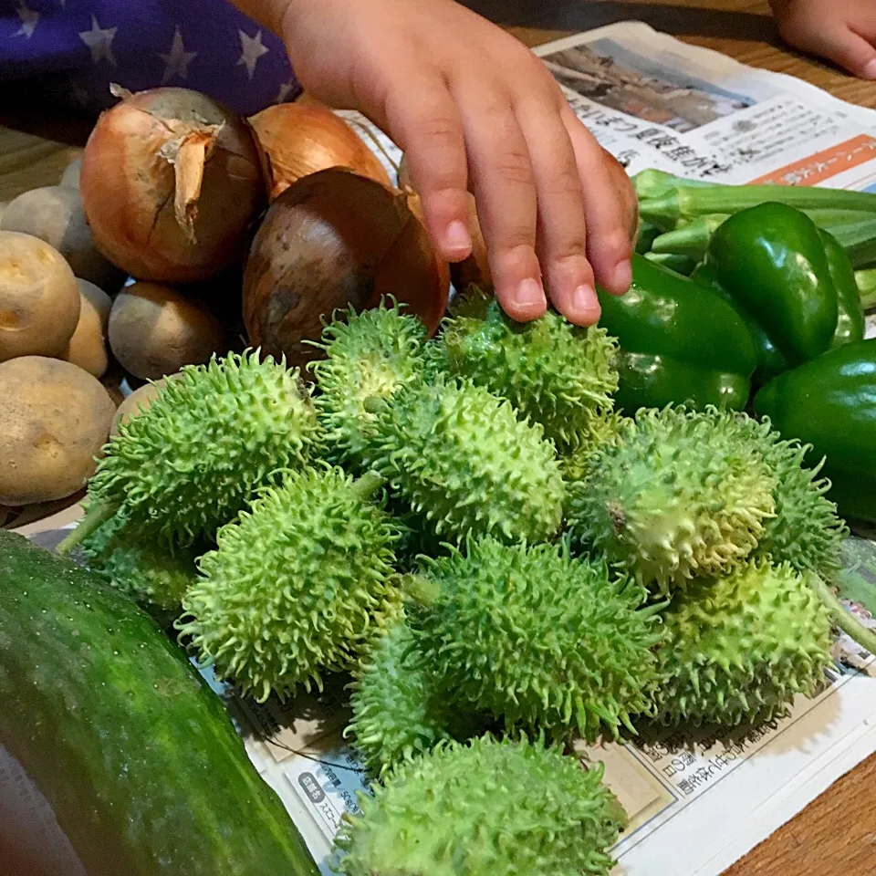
In the depth comparison of the surface at (x=658, y=468) and the green bell pepper @ (x=778, y=277), the closer one is the surface at (x=658, y=468).
The straight-line distance between the potato with dirt @ (x=161, y=330) and the green bell pepper @ (x=778, y=277) is 21.0 cm.
Of the potato with dirt @ (x=161, y=330) and the spiky green maxixe @ (x=203, y=448), the one in front from the camera's view is the spiky green maxixe.
The spiky green maxixe @ (x=203, y=448) lies at a distance from the surface at (x=658, y=468) of about 12.0 cm.
In camera coordinates, the surface at (x=241, y=612) has a depth of 32.5 cm.
Judging by eye, the surface at (x=774, y=684) is 33.4 cm from the camera.
